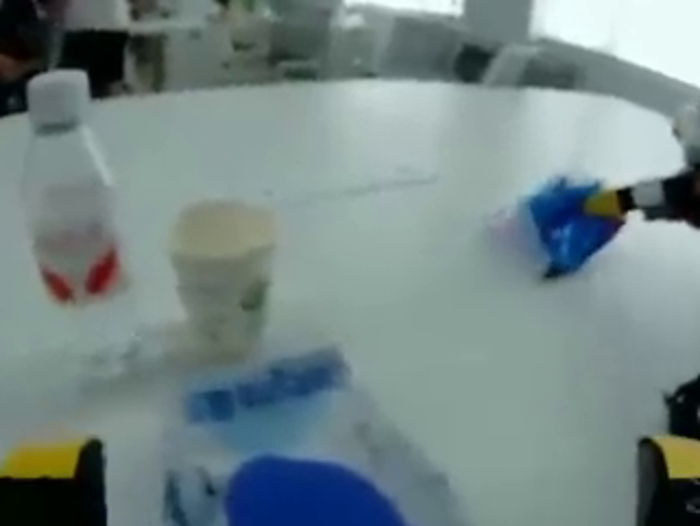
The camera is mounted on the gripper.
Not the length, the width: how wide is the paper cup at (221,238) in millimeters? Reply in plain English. Width-wise, the paper cup at (221,238) comes in at 52 mm.
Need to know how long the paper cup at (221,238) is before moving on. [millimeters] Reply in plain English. The maximum extent of the paper cup at (221,238) is roughly 96 mm.
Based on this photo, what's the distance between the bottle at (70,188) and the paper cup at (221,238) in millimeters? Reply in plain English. The direct distance between the bottle at (70,188) and the paper cup at (221,238) works out to 92 mm.
